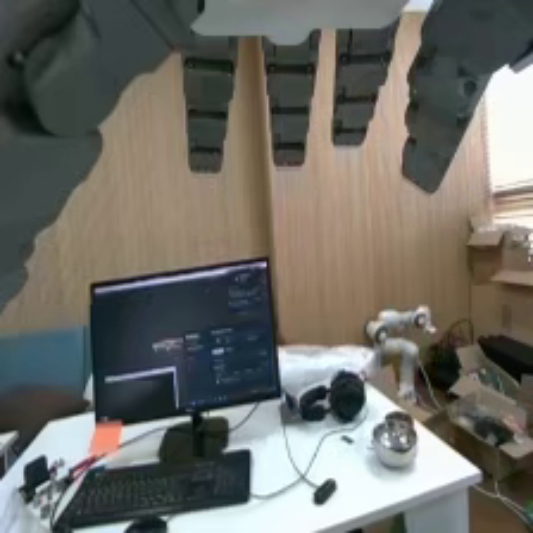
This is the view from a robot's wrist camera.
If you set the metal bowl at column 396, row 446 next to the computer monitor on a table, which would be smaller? the metal bowl
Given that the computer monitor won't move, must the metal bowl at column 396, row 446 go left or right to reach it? left
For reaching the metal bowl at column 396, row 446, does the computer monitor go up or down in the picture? down
